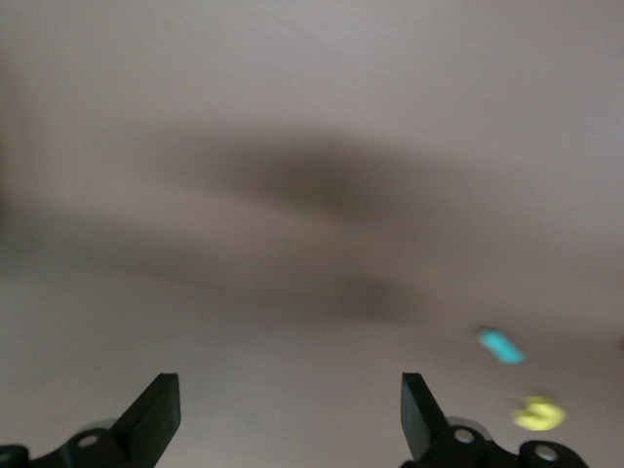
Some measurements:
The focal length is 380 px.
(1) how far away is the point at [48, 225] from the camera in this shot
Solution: roughly 227 mm
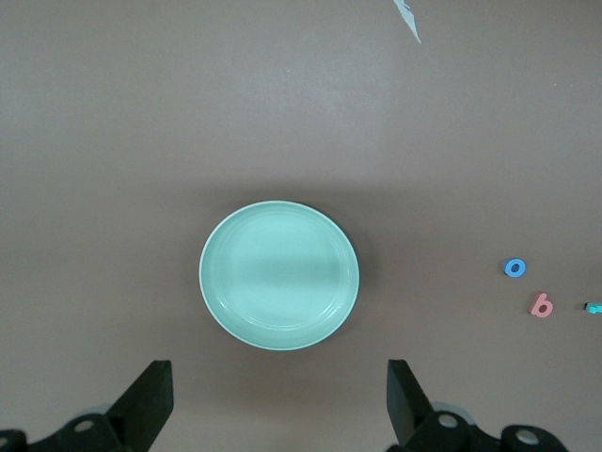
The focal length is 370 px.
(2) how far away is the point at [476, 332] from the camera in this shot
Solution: roughly 491 mm
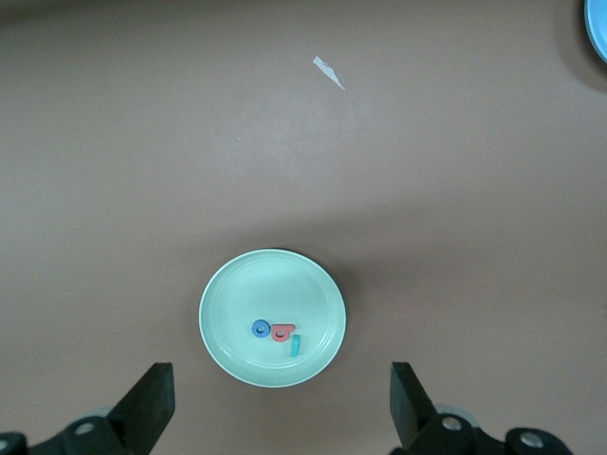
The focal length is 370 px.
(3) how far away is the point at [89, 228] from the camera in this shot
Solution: roughly 503 mm
